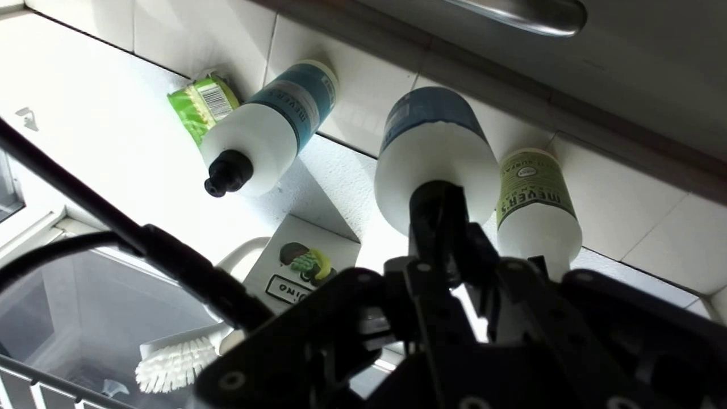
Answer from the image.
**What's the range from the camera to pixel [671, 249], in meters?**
roughly 0.470 m

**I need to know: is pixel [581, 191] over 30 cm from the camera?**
yes

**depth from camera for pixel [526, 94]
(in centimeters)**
roughly 47.6 cm

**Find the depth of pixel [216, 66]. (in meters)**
roughly 0.461 m

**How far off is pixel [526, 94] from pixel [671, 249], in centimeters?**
roughly 23.8 cm

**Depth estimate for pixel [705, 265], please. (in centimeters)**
roughly 47.3 cm

